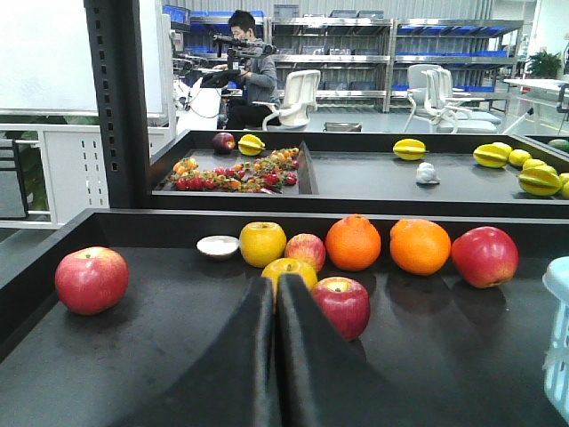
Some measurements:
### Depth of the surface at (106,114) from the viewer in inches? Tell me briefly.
About 32.0 in from the camera.

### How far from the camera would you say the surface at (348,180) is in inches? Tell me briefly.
Around 51.2 in.

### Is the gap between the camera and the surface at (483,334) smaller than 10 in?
nope

